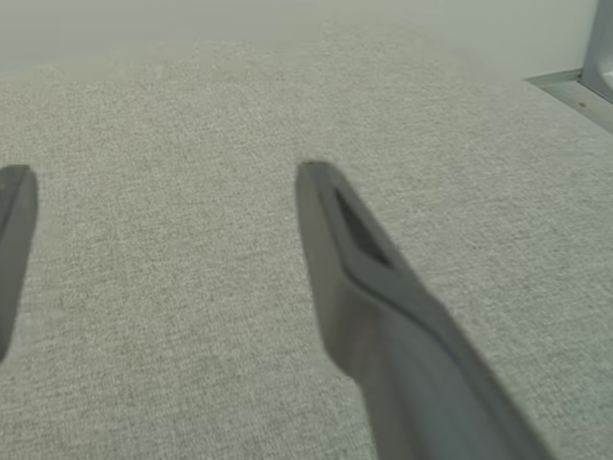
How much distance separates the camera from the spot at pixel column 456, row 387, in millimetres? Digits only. 76
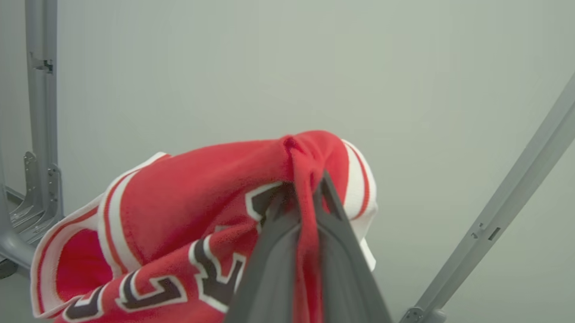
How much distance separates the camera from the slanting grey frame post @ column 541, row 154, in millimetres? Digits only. 506
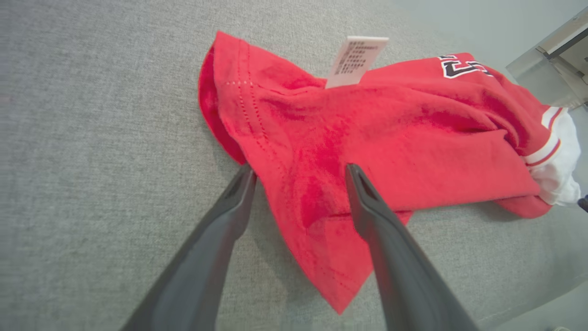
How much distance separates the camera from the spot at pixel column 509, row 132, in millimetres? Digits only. 178
